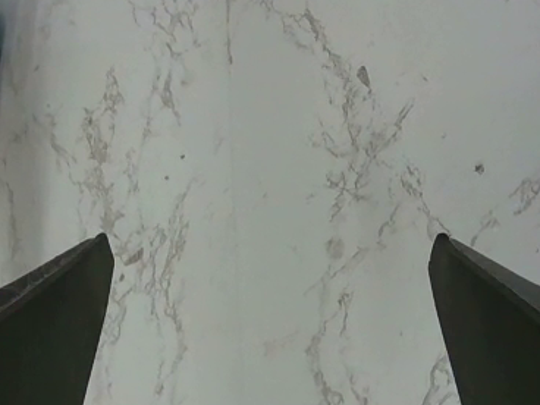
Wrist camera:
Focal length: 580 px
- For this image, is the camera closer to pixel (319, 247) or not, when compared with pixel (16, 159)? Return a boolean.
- True
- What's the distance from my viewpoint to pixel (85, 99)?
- Roughly 22 in from the viewpoint.
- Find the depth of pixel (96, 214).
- That's 20 in.
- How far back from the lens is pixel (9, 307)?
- Estimated at 4 in.
